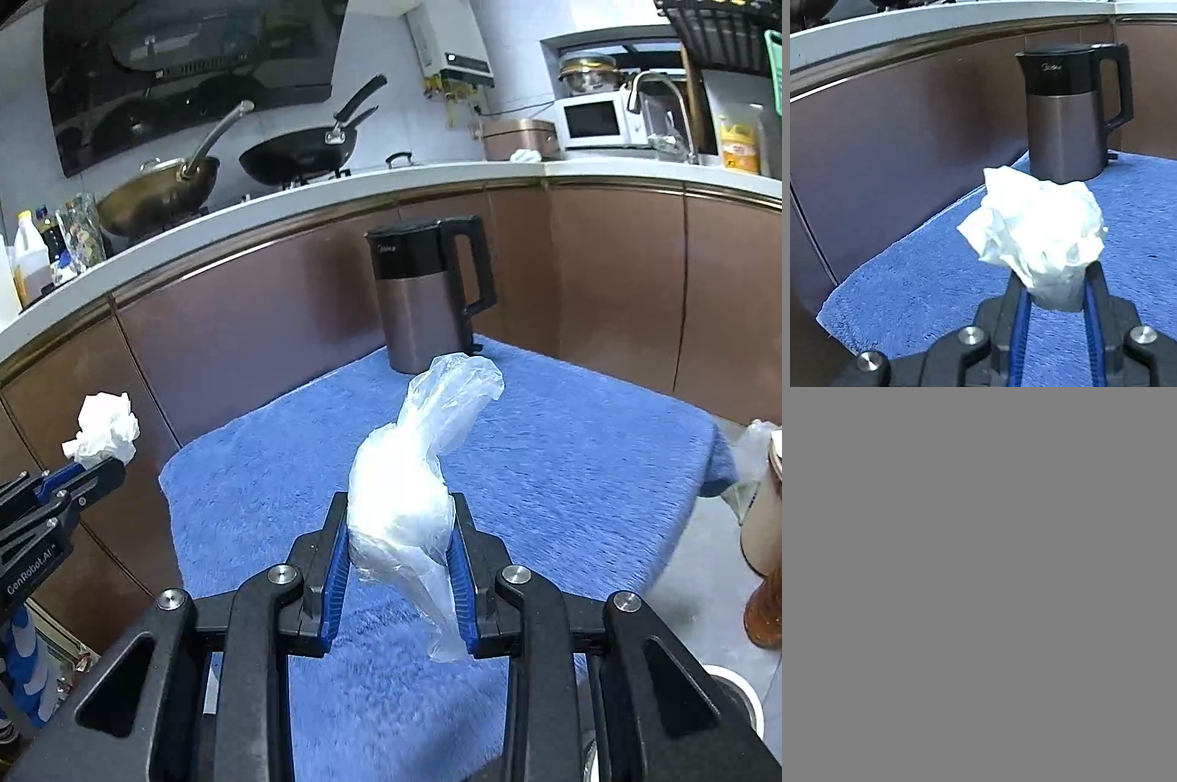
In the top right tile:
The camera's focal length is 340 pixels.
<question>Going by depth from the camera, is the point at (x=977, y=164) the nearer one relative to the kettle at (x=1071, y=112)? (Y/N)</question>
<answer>N</answer>
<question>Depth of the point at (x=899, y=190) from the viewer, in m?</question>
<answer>0.536 m</answer>
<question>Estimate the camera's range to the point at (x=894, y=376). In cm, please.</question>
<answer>7.3 cm</answer>
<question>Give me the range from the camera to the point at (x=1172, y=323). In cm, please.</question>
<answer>28.1 cm</answer>
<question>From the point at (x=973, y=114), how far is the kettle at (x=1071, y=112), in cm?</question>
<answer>18.8 cm</answer>
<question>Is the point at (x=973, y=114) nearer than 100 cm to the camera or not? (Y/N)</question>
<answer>Y</answer>
